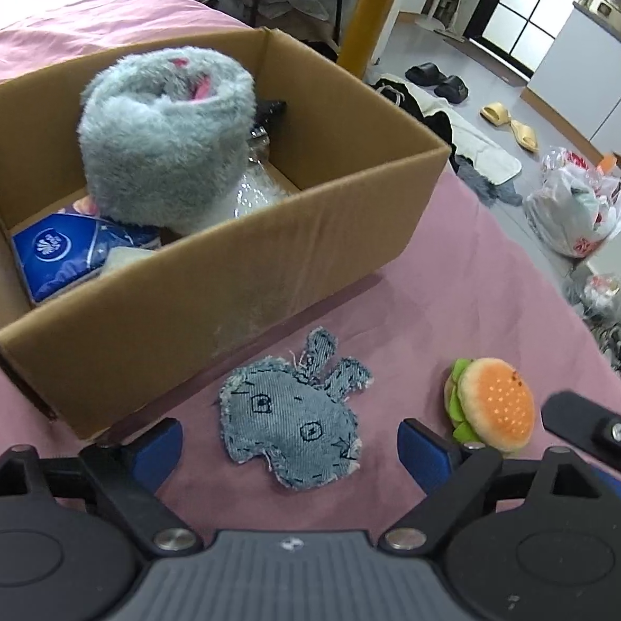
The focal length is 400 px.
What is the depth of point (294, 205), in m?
0.115
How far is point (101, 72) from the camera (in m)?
0.147
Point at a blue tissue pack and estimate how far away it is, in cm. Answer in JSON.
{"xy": [67, 253], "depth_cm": 16.4}
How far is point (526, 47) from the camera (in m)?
1.765
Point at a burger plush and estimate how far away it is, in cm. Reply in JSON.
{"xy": [493, 411], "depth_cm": 17.4}
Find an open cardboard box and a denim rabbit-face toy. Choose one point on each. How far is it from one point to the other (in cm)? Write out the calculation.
Open cardboard box: at (210, 295), depth ≈ 12.1 cm
Denim rabbit-face toy: at (292, 425), depth ≈ 15.9 cm
Offset across the image ≈ 5.6 cm
Depth offset = 15.9 - 12.1 = 3.8 cm
Total distance = √(offset across the image² + depth offset²) = √(5.6² + 3.8²) = 6.8 cm
